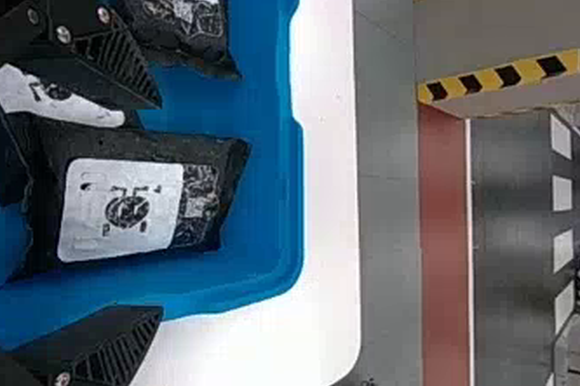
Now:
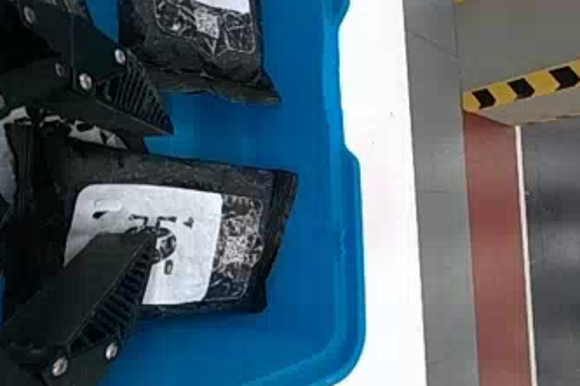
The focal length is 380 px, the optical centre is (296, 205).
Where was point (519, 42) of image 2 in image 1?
[471, 40]
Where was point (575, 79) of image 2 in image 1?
[517, 78]
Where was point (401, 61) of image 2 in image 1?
[348, 51]
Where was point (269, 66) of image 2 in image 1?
[233, 49]
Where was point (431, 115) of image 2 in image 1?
[387, 105]
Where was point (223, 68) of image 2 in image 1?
[195, 48]
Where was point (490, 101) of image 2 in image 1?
[442, 94]
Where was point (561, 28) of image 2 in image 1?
[507, 30]
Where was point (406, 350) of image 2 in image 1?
[344, 296]
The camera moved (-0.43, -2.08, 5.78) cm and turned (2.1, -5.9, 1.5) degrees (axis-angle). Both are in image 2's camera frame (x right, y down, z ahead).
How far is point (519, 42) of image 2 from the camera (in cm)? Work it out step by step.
Match in image 1: (471, 40)
Lens distortion: small
Without the rotation = (471, 40) rotated by (-2.1, 5.9, -1.5) degrees = (513, 43)
Shift in x = 513 - 519 = -6 px, too small to triangulate
Depth ≈ 187.2 cm
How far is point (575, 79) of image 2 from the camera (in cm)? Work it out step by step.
Match in image 1: (517, 78)
Lens distortion: small
Without the rotation = (517, 78) rotated by (-2.1, 5.9, -1.5) degrees = (566, 79)
Shift in x = 566 - 575 = -9 px, too small to triangulate
Depth ≈ 173.2 cm
